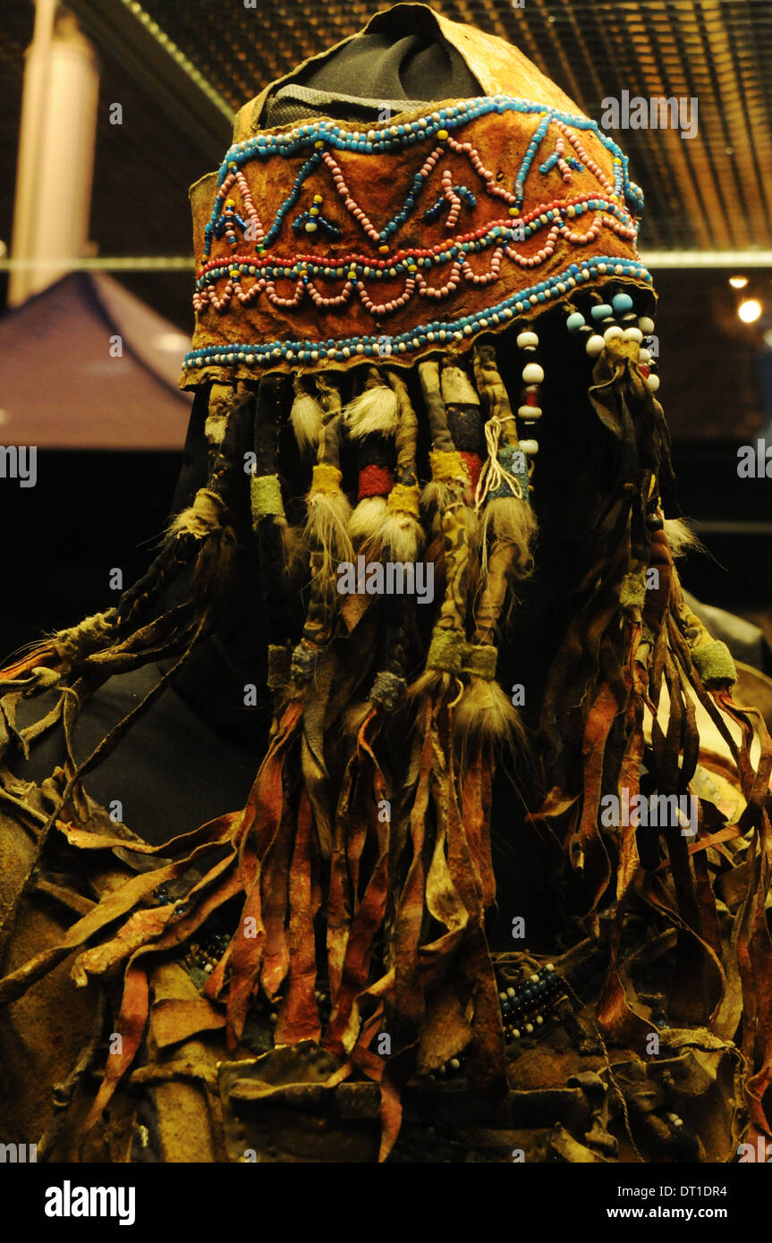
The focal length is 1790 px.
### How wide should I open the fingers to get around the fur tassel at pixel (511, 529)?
0.023 meters

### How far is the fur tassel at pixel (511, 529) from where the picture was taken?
0.691 meters

